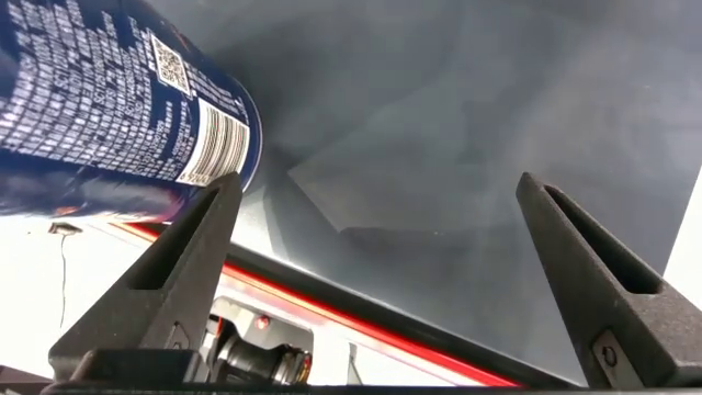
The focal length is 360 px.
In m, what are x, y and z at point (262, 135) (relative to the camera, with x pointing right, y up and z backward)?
(-0.037, 0.026, -0.151)

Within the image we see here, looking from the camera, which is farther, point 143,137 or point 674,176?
point 674,176

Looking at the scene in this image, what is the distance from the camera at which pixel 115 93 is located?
0.08m

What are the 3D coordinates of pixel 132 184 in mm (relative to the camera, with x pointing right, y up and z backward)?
(-56, 4, -92)

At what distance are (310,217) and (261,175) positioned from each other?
0.089ft

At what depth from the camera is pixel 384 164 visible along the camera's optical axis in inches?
5.79

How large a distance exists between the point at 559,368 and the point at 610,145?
87mm

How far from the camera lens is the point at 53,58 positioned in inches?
2.48

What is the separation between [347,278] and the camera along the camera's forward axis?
0.14 metres

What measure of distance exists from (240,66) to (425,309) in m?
0.13

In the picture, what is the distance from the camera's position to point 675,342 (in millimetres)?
67

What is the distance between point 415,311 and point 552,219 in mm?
62

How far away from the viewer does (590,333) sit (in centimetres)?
8.7

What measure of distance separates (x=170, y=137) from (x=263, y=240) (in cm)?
6.4

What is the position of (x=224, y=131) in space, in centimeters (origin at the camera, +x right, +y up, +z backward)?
(-4.2, 2.2, -11.8)

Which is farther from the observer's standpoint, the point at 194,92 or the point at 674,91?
the point at 674,91

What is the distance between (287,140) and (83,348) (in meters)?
0.10

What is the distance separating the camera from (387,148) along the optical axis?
0.15 meters

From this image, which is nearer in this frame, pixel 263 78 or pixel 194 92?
pixel 194 92

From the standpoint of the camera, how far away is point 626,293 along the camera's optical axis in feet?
0.25

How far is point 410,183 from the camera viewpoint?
0.15m
